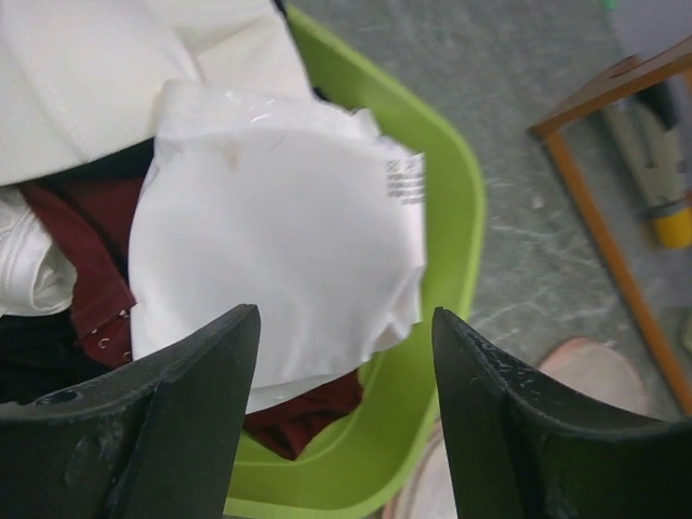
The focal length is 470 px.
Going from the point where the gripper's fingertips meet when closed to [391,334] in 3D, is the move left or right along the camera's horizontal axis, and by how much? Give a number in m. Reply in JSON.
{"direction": "right", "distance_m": 0.023}

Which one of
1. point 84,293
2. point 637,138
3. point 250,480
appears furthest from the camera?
point 637,138

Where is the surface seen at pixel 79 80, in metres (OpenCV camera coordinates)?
(-0.115, -0.077, 0.205)

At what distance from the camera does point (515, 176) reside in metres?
0.467

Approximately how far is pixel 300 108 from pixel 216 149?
0.041m

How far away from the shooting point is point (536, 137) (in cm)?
48.7

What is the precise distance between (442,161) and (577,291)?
248 mm

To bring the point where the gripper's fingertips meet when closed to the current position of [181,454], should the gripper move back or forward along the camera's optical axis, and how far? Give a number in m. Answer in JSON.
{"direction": "back", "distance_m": 0.063}

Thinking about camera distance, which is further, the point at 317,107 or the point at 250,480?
the point at 250,480

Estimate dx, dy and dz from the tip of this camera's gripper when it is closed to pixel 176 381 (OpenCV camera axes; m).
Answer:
(-0.031, 0.004, -0.063)

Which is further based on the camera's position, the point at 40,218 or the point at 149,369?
the point at 40,218

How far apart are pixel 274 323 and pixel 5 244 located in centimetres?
12.8

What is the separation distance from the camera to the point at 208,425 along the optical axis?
0.101 m

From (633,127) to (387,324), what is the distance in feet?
1.487

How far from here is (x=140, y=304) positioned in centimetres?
22.5

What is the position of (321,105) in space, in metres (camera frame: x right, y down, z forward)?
(-0.011, -0.070, 0.214)

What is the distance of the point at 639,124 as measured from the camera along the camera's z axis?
50.4 cm

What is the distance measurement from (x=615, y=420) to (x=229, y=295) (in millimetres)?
186

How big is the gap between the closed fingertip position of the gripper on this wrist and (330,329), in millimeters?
78

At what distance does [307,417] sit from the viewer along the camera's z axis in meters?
0.317

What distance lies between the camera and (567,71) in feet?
1.714

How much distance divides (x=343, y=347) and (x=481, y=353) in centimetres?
13.2

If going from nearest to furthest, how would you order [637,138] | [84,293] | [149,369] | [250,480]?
[149,369] < [84,293] < [250,480] < [637,138]

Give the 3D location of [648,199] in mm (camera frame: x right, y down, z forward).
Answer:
(358, -71, 536)

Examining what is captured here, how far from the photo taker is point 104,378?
9.1cm

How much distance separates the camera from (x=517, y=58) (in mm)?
488
